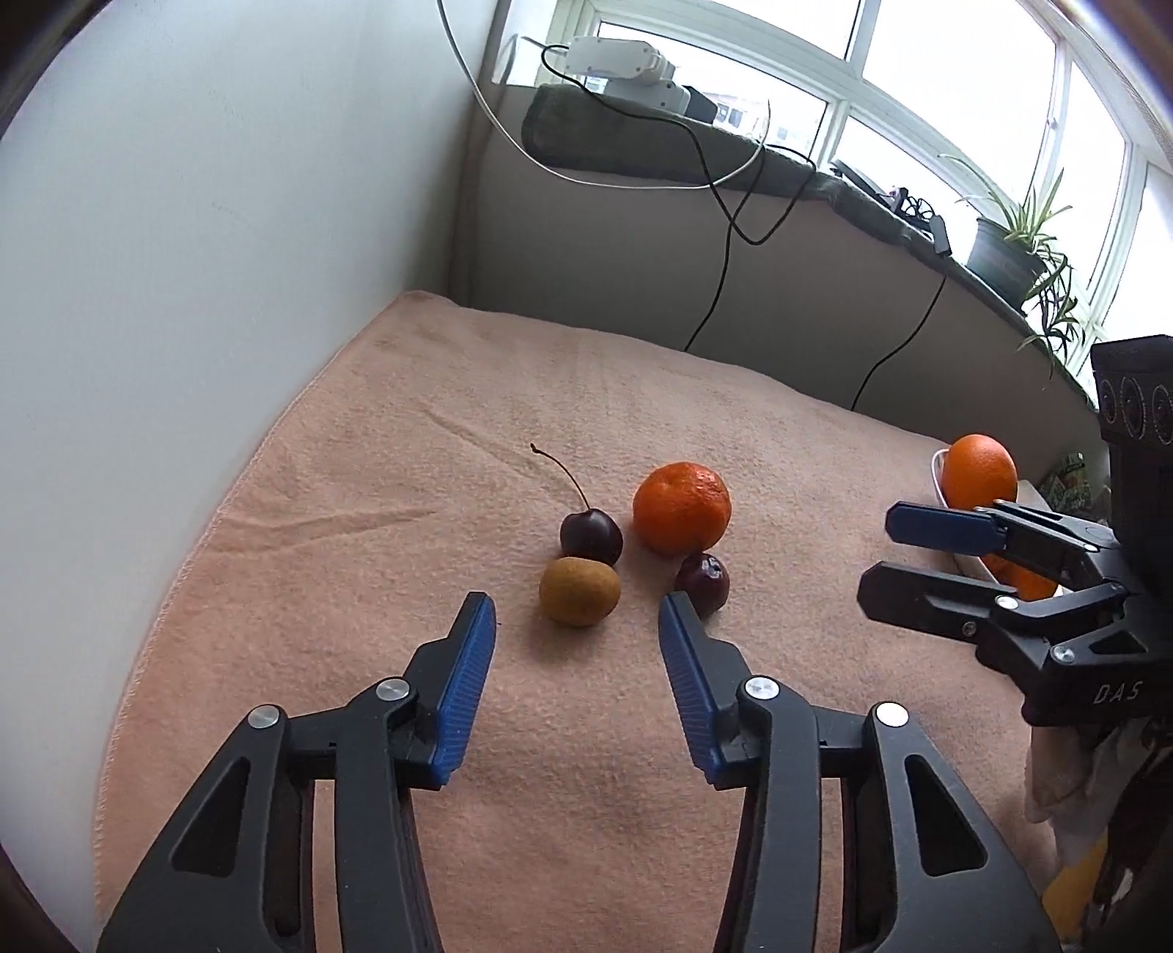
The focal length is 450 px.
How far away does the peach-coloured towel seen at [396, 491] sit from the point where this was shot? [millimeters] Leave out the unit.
177
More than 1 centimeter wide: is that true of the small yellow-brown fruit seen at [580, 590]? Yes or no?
yes
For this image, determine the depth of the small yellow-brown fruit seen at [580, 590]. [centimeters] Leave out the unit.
14.6
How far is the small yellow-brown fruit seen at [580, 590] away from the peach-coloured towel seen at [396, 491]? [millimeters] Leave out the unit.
88
